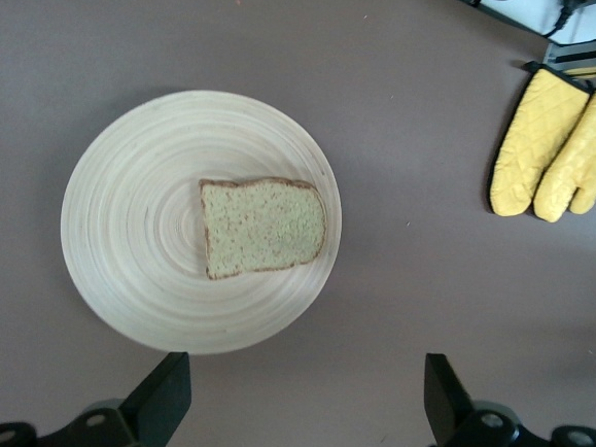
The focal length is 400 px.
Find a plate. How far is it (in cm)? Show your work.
Location: (134, 244)
Edge pixels: (61, 221), (340, 221)
Span in pixels = 340 - 61 = 279 px
Real span ≈ 30.2 cm
Distance = focal length × real span / span in pixels = 400 × 30.2 / 279 = 43.3 cm
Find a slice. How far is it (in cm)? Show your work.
Location: (266, 226)
Edge pixels: (205, 229), (325, 219)
Span in pixels = √((325 - 205)² + (229 - 219)²) = 120 px
Real span ≈ 14.1 cm
Distance = focal length × real span / span in pixels = 400 × 14.1 / 120 = 47.0 cm
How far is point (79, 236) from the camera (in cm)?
40.8
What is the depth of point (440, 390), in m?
0.127
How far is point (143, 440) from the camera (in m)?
0.115
